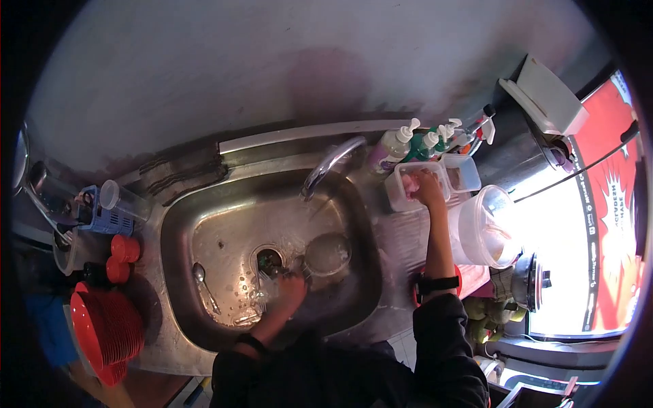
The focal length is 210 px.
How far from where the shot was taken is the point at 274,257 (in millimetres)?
608

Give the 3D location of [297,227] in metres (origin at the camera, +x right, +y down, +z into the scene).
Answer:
(-0.100, 0.058, 0.630)

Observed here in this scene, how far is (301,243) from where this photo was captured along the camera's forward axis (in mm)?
622

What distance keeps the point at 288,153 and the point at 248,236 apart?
0.282 m

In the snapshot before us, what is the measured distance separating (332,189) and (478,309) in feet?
4.374

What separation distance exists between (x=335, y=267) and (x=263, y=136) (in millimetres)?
374

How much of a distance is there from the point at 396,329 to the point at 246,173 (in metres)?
0.555

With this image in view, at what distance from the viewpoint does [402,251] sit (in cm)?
51.3

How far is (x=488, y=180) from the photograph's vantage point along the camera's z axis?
2.314 ft

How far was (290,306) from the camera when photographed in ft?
1.463

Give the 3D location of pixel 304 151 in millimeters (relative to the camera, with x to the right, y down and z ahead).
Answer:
(-68, -151, 540)

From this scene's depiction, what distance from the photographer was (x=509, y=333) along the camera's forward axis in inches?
34.06

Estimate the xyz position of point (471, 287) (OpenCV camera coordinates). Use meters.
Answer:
(0.455, 0.255, 0.527)

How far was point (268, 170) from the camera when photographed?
1.640ft

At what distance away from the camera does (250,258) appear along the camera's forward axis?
58.3 cm

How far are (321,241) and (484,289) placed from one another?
1.036 metres

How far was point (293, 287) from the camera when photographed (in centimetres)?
48.4
